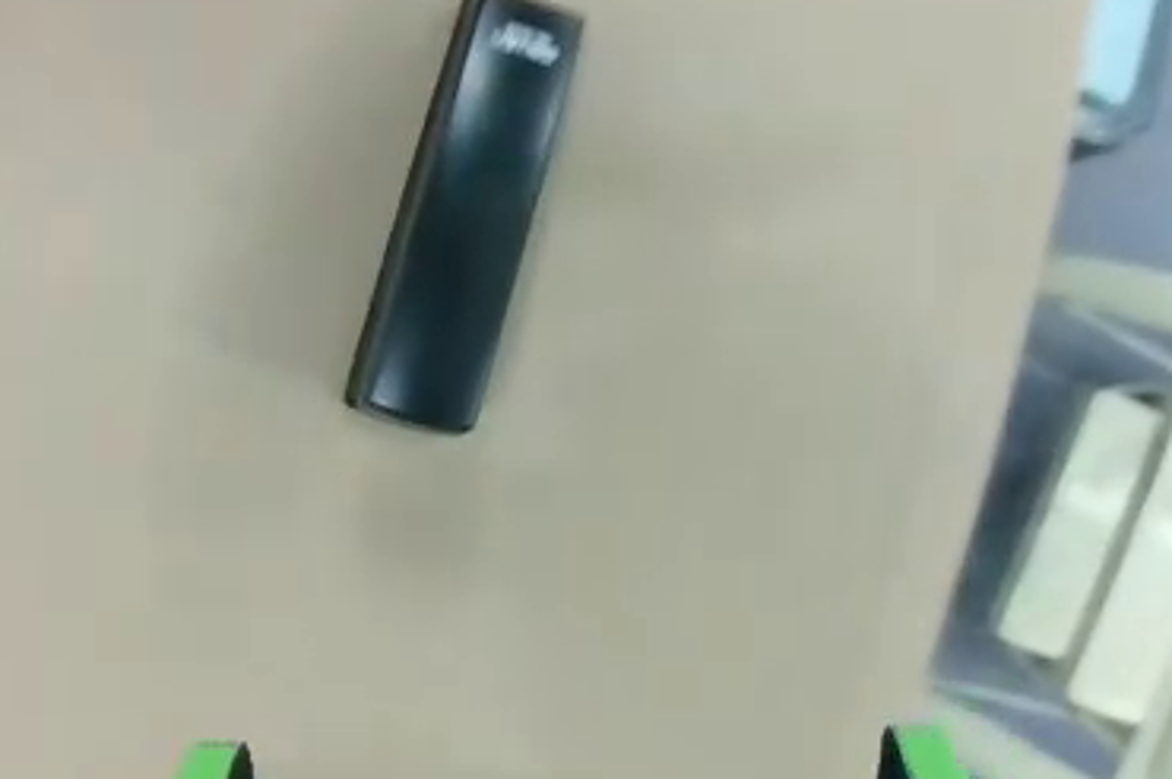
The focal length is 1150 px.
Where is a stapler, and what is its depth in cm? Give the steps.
Pixel: (464, 210)
Edges: (404, 192), (529, 229)
Apparent size = √((529 - 404)² + (229 - 192)²) = 130 px
Physical size ≈ 3.1 cm
Distance from the camera = focal length · physical size / apparent size = 1150 · 3.1 / 130 = 27.4 cm
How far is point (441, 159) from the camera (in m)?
0.267
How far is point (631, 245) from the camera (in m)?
0.325
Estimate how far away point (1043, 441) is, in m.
1.203
